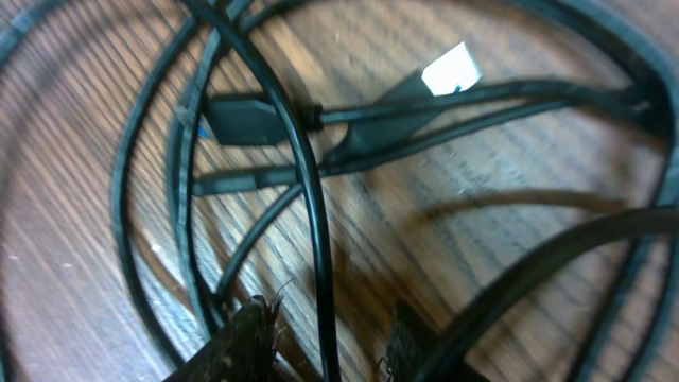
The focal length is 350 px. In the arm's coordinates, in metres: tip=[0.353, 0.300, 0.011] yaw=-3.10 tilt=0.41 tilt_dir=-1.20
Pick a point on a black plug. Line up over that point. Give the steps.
Black plug: at (244, 120)
Where the gripper would land: (343, 294)
Gap right in the image ≈ -0.029 m
Gap up in the image ≈ 0.054 m
Image right, in the arm's axes = (cos(yaw), sin(yaw)) = (cos(-3.10), sin(-3.10)) = (-0.999, -0.042)
Image up, in the arm's axes = (-sin(yaw), cos(yaw)) = (0.042, -0.999)
Move = gap right · image right + gap up · image up = -0.029 · (-0.999, -0.042) + 0.054 · (0.042, -0.999) = (0.031, -0.053) m
New position = tip + move = (0.353, 0.300) + (0.031, -0.053) = (0.384, 0.247) m
Distance to move = √(0.031² + (-0.053)²) = 0.061 m
Lined up already (within 0.02 m)? 0.061 ≥ 0.02, so no
